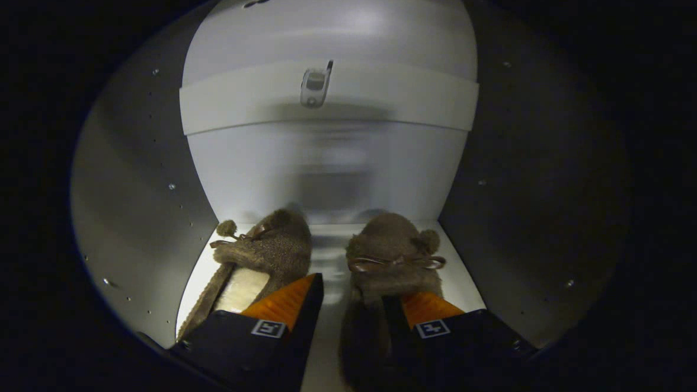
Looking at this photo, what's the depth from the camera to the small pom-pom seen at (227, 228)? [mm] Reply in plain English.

The camera is 166 millimetres from the small pom-pom seen at (227, 228).

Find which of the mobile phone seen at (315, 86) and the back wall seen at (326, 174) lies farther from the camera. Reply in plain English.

The back wall is more distant.

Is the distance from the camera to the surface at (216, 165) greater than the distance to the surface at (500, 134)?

Yes

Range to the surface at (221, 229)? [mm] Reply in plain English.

Its depth is about 163 millimetres.

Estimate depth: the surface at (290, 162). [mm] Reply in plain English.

I'd say 192 millimetres.

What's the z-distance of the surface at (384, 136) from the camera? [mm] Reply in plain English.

Approximately 169 millimetres.

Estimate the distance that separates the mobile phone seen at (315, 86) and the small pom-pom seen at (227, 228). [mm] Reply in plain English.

~171 millimetres

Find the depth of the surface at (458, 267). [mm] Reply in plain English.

About 177 millimetres.

